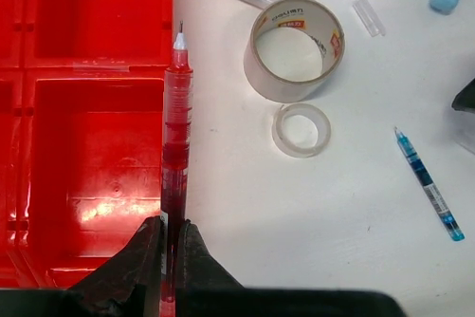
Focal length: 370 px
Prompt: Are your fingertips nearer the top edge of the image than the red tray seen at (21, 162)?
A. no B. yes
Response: A. no

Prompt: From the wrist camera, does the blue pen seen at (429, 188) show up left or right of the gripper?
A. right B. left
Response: A. right

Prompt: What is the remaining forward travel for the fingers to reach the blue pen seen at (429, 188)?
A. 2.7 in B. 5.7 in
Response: B. 5.7 in

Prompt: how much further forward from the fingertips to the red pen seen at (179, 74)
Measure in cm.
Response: 1.6 cm

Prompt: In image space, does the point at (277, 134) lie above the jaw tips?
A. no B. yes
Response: B. yes

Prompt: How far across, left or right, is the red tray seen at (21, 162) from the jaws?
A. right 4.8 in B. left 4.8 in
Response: B. left 4.8 in

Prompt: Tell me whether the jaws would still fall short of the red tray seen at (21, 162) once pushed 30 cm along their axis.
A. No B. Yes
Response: A. No

